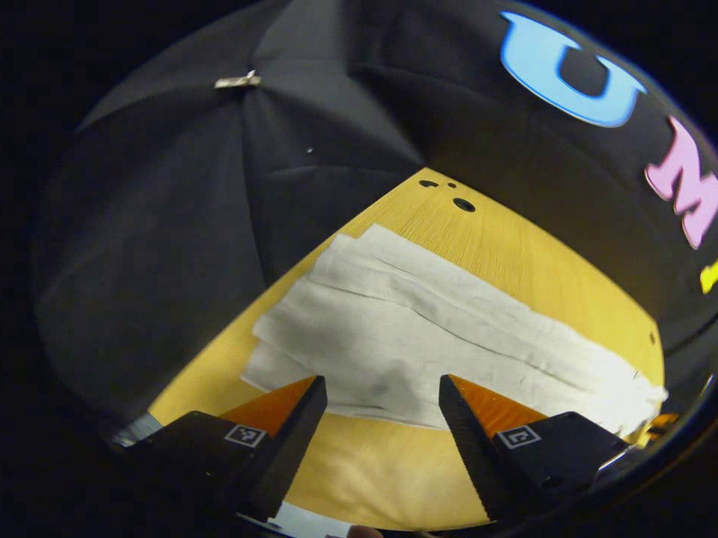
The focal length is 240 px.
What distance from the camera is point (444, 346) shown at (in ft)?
0.74

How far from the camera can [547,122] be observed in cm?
28.7

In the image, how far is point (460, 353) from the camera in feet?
0.73

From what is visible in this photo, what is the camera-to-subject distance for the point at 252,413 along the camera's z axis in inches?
3.26

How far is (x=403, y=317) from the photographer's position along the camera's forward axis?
24.2 cm

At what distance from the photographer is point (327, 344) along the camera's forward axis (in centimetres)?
20.6

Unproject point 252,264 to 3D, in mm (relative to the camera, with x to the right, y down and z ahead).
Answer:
(-275, -15, 574)

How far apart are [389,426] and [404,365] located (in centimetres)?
6.8

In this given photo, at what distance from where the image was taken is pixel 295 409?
92 millimetres

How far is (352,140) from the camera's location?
554 mm

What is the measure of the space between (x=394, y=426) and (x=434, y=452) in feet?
0.17

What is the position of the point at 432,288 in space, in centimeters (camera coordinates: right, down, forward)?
(8.8, 2.7, 27.6)

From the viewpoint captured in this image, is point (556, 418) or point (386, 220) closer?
point (556, 418)

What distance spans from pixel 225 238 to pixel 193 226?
0.09 meters

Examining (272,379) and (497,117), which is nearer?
(272,379)

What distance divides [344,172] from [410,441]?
2.142 feet

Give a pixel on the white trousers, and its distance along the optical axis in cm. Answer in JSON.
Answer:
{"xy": [430, 336], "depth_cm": 23.1}
